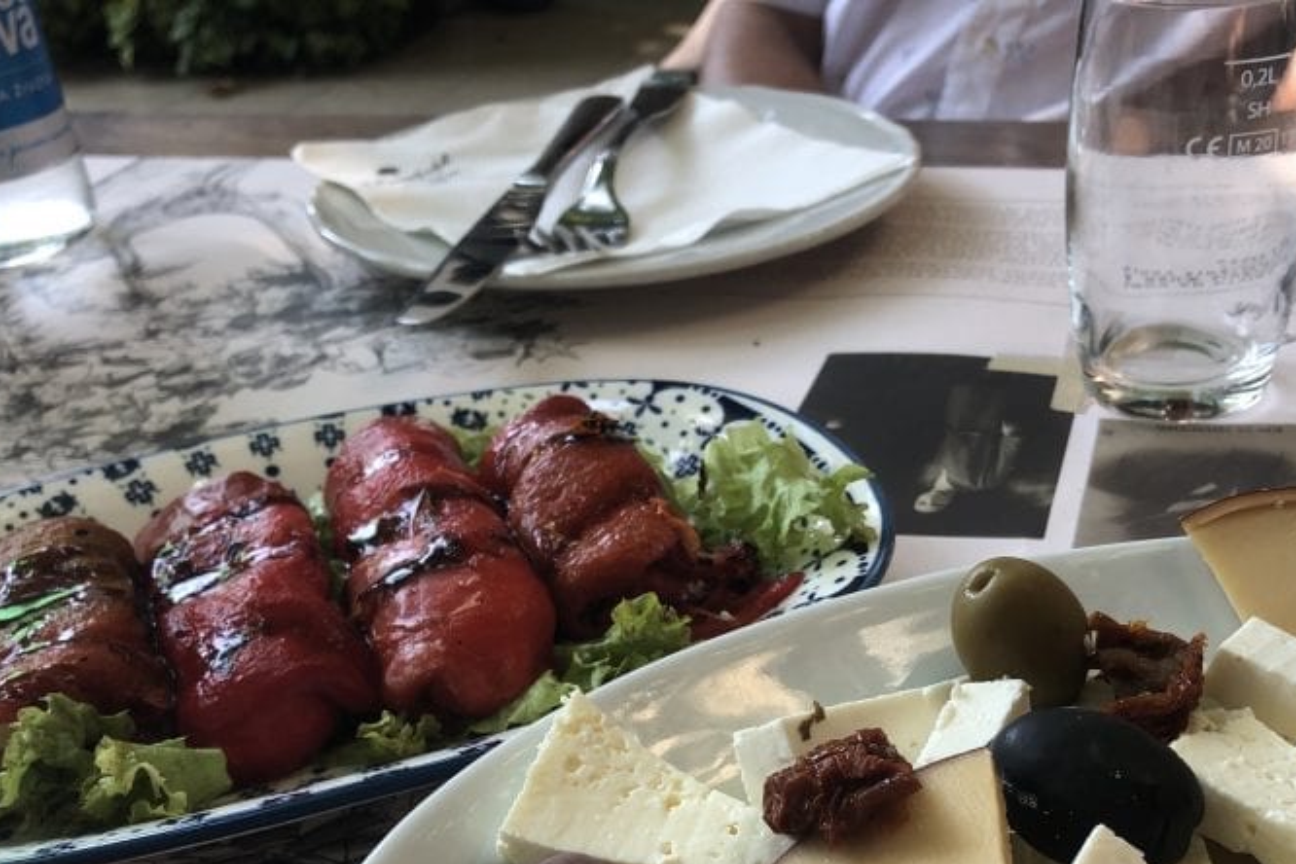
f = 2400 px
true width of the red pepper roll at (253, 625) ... 4 centimetres
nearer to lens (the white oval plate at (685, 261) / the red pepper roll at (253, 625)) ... The red pepper roll
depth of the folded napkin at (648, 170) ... 86 centimetres
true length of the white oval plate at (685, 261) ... 20 centimetres
